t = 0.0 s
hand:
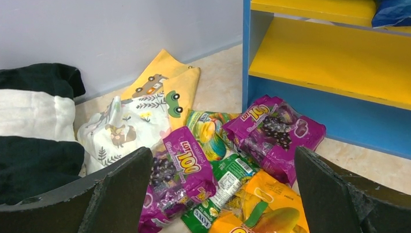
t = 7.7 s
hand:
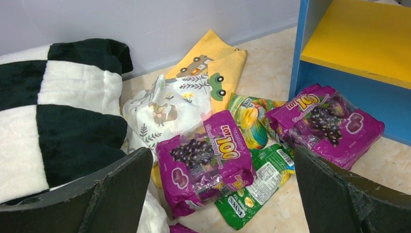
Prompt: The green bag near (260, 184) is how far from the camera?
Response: 41.6 centimetres

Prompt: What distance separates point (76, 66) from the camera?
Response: 50.8 centimetres

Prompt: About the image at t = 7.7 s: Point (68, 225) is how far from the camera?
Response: 7.1 centimetres

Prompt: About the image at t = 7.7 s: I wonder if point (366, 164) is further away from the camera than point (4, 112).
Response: Yes

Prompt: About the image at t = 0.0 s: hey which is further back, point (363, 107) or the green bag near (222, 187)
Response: Point (363, 107)

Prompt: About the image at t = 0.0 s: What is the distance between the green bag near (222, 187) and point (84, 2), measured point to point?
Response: 48.9 centimetres

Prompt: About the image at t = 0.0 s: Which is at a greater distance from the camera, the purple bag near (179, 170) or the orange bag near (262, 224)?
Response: The purple bag

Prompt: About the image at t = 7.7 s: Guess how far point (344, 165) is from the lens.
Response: 38.2 centimetres

